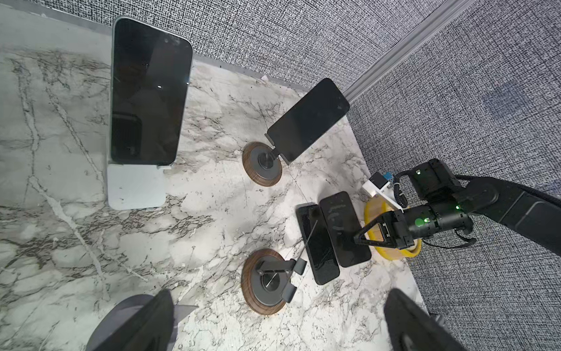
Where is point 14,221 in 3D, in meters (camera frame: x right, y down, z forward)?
(-0.271, 0.043, 0.221)

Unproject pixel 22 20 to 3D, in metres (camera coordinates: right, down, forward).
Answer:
(-0.347, -0.195, 0.291)

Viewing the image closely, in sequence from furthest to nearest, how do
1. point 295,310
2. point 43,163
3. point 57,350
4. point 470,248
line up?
point 470,248 → point 295,310 → point 43,163 → point 57,350

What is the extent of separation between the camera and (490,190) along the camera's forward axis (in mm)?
367

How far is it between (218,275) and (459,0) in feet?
2.729

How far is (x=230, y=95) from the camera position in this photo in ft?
1.567

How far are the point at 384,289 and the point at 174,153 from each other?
21.23 inches

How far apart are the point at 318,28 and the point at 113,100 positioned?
506 millimetres

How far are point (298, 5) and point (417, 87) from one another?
0.433m

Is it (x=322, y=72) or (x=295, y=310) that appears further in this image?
(x=322, y=72)

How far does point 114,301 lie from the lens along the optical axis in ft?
0.806

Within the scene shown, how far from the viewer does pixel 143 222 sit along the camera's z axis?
0.290 m

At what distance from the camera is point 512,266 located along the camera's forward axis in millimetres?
545

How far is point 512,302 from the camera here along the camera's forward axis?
546 mm

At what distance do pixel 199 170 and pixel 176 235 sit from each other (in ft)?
0.342

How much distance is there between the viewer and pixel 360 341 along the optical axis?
438mm

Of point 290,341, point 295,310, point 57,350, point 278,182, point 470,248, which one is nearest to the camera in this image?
point 57,350

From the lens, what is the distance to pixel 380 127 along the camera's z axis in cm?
76.1

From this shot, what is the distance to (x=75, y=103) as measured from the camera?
29.4 cm

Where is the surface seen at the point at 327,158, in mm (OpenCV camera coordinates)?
(129, -42, 610)

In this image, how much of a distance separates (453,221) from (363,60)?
525 mm

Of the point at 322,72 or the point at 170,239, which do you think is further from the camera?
the point at 322,72
